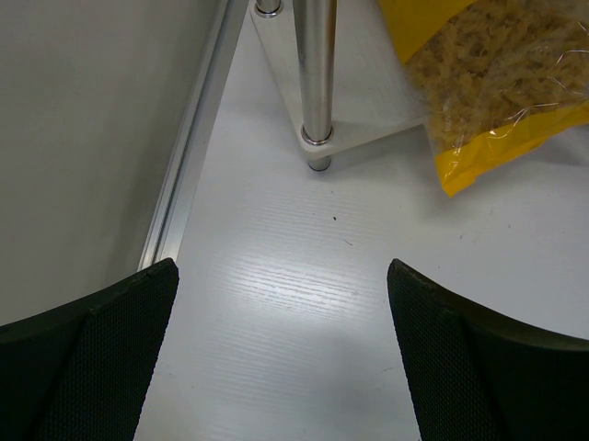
The point at 140,30 sits 43 cm from the camera.
When the point at 62,206 and the point at 154,270 are compared by distance to the camera, the closer is the point at 154,270.
Of the point at 229,124 and the point at 499,398, the lower depth value goes to the point at 499,398.
The distance from the camera to the point at 113,348 is 10 cm.
The distance between the lens and the point at 365,281 is 36 cm.
